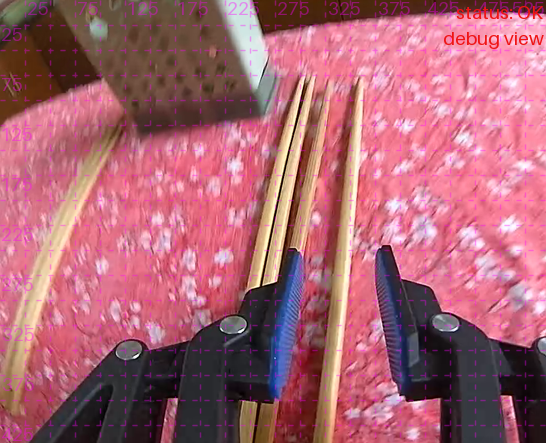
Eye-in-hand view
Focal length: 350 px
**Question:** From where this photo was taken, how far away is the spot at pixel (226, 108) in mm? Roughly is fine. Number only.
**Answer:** 246

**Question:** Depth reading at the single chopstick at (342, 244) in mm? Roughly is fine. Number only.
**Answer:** 161

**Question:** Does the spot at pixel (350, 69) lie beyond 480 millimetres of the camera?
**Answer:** Nope

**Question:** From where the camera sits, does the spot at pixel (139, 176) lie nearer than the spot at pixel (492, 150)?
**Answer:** Nope

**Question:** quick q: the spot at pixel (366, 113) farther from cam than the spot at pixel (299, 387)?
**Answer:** Yep

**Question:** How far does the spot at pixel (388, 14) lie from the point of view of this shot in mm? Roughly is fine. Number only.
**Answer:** 1129

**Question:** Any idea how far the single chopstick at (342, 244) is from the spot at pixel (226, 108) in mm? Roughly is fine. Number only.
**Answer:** 142

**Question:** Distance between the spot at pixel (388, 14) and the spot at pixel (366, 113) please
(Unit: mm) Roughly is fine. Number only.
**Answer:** 1225

